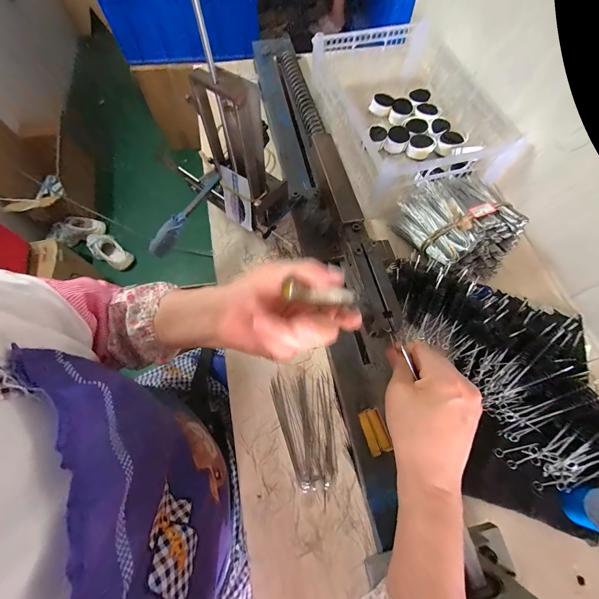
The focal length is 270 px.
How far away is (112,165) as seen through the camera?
132.2cm

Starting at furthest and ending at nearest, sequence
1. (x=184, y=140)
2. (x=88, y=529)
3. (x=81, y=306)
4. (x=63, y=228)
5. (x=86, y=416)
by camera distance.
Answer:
(x=184, y=140) > (x=63, y=228) > (x=81, y=306) > (x=86, y=416) > (x=88, y=529)

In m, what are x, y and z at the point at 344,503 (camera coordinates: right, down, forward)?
(0.061, 0.275, 0.366)

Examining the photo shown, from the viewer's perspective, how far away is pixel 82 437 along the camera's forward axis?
175 mm

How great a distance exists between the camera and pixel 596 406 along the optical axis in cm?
32.0

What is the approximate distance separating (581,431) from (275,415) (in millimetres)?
390

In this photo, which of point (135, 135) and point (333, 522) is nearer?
point (333, 522)

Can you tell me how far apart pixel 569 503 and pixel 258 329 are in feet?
1.491

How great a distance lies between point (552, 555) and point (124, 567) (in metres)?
0.503

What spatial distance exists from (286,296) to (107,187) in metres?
1.522

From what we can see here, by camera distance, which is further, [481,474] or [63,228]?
[63,228]

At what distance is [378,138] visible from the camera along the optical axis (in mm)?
581

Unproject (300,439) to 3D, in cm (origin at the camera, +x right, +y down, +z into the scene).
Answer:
(0.1, 20.3, 39.4)

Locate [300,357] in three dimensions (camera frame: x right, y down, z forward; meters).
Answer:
(0.002, 0.094, 0.437)

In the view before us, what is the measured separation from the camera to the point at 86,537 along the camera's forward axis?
148 mm

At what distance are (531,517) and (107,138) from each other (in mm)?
1840

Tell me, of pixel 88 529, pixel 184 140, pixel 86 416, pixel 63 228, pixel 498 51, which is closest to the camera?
pixel 88 529

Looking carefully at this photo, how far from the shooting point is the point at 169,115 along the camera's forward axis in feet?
4.262

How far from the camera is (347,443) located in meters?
0.390

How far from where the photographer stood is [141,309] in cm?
29.4

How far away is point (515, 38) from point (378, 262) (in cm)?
61.2

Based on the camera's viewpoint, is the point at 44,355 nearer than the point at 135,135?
Yes

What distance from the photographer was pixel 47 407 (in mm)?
170
